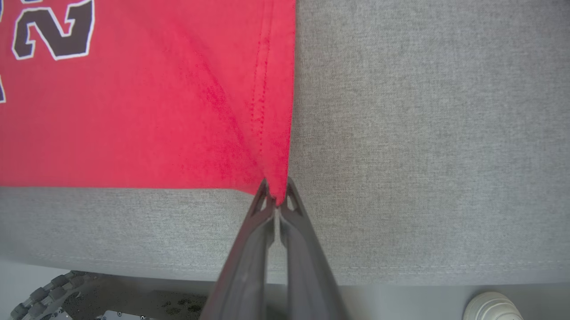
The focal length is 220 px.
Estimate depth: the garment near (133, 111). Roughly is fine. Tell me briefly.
Its depth is about 0.14 metres.
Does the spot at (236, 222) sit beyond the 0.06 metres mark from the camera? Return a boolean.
true
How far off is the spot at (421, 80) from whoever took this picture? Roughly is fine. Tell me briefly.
About 0.12 metres from the camera.
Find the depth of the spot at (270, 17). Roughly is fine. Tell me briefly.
Approximately 0.13 metres.
